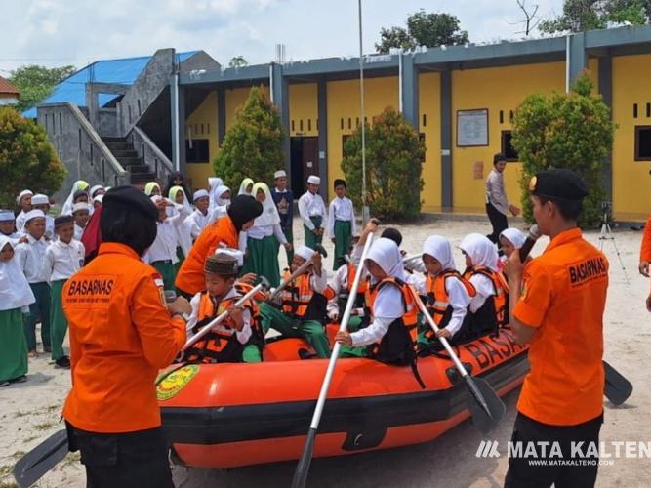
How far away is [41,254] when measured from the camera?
7.52 meters

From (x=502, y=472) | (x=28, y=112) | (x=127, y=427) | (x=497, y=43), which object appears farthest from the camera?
(x=28, y=112)

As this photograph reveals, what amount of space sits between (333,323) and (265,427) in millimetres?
2199

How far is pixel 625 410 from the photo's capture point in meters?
5.56

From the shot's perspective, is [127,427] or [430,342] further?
[430,342]

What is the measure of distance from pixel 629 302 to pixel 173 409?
21.0 ft

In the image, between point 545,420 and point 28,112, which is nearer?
point 545,420

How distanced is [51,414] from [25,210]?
13.6 ft

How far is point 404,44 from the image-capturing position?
117 ft

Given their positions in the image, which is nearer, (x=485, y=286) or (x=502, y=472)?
(x=502, y=472)

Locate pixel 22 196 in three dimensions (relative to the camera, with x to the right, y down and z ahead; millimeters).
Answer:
(-3754, -588, 9476)

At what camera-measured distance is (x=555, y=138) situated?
45.9 ft

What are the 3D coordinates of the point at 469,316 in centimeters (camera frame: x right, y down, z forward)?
(106, 54, 559)

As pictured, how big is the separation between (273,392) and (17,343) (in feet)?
11.3

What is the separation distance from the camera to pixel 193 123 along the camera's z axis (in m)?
23.7

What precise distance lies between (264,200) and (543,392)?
6891 millimetres

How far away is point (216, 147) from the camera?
23152 millimetres

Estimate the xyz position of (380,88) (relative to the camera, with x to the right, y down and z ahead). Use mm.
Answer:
(1427, -4062, 19812)

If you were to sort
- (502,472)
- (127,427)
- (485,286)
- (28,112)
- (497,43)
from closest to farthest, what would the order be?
(127,427) < (502,472) < (485,286) < (497,43) < (28,112)

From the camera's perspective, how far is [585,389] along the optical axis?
9.91 ft

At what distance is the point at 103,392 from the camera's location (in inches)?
114

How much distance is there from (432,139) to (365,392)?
1532 centimetres

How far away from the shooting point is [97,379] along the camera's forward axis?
2.91 m
